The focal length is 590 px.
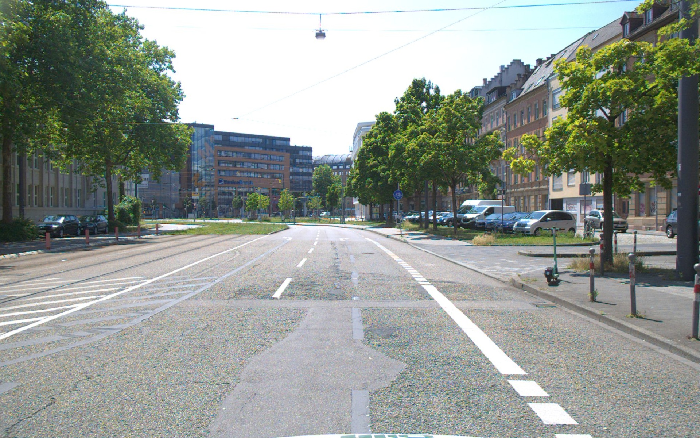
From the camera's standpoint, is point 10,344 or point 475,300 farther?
point 475,300

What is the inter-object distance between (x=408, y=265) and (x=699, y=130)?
8.09m

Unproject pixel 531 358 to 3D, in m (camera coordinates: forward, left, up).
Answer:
(6.40, -1.91, -1.48)

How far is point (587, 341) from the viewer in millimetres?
7331

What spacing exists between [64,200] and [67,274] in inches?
2126

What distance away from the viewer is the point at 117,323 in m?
7.97

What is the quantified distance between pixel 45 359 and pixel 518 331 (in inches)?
224

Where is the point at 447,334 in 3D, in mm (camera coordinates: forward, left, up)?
(7600, -1182, -1465)

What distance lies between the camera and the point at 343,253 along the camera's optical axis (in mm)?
21870

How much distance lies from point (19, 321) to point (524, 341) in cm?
680

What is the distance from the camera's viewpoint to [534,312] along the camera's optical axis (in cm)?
945

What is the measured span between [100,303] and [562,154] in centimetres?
1152

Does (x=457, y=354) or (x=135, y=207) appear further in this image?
(x=135, y=207)

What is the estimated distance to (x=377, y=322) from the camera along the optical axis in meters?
8.39

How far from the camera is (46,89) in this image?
30.2m

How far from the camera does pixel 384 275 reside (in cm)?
1458

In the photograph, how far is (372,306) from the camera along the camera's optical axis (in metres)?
9.87

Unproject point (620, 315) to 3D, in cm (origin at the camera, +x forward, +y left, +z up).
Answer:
(870, -392, -141)

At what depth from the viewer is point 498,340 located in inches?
287

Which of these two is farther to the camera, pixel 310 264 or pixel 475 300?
pixel 310 264

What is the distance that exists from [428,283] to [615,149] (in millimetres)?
6183

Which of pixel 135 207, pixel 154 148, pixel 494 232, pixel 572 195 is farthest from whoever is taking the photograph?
pixel 135 207

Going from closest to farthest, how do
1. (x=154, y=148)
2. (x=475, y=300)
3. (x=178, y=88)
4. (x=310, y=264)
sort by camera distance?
(x=475, y=300) < (x=310, y=264) < (x=154, y=148) < (x=178, y=88)
